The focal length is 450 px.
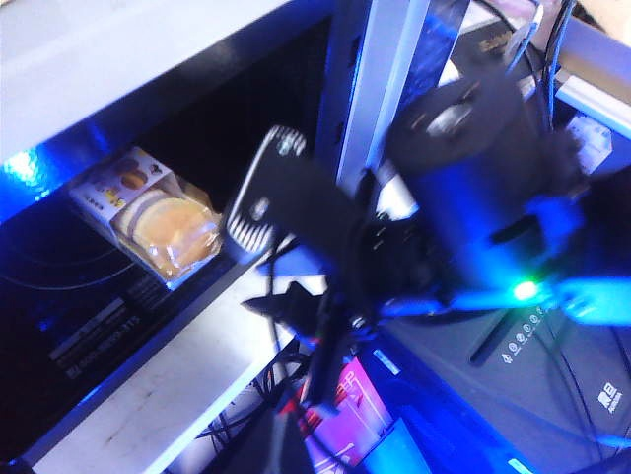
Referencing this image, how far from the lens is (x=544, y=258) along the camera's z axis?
0.633ft

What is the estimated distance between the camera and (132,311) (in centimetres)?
34.9

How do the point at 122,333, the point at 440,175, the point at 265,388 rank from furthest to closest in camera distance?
the point at 265,388 > the point at 122,333 > the point at 440,175

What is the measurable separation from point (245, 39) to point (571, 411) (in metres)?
0.678

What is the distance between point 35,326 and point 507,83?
1.155 feet

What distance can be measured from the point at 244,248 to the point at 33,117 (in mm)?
99

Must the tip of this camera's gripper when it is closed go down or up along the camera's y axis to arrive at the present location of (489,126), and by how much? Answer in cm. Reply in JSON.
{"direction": "up", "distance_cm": 7.8}

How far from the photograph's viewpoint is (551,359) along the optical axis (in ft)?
2.225

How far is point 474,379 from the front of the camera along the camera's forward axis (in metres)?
0.651

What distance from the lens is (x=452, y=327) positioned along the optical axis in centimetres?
68.4

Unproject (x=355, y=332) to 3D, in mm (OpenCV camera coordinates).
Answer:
(18, 55, 261)

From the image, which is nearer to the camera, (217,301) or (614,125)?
(217,301)

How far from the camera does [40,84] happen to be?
0.558ft

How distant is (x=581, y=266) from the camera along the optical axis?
0.188 meters

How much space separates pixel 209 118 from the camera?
436 millimetres

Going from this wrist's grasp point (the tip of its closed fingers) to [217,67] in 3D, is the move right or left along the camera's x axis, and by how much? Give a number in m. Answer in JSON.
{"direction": "left", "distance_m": 0.040}

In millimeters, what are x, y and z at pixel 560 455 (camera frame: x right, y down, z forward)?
(324, 298, 616)

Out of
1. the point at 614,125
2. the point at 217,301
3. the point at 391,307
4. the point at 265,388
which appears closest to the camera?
the point at 391,307

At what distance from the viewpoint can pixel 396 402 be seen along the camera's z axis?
0.789 metres

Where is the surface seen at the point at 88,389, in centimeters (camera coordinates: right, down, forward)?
(-16.7, 10.7, 32.0)

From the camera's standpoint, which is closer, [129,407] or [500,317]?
[129,407]

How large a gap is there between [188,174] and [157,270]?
0.114 m

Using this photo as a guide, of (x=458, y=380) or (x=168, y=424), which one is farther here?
(x=458, y=380)

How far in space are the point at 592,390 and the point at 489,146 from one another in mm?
663

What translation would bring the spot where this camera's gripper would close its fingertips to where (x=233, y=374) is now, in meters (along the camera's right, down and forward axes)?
(-0.068, 0.078, 0.285)

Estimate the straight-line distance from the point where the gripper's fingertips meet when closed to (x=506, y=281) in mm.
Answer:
141

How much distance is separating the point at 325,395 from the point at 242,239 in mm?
96
